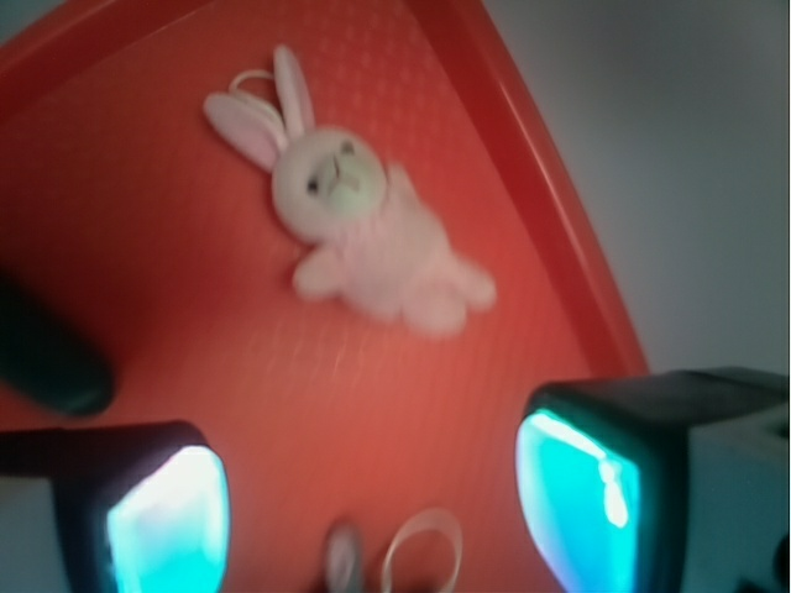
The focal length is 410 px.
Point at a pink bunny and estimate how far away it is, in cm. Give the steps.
Location: (383, 256)
Opposite edges: (232, 82), (434, 335)
Size in pixels = √((434 − 232)² + (335 − 82)²) = 324 px
True size ≈ 10.8 cm
Distance = focal length × true size ÷ size in pixels = 410 × 10.8 ÷ 324 = 13.7 cm
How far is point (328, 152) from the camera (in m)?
0.121
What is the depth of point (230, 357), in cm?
14.3
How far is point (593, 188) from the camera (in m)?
0.171
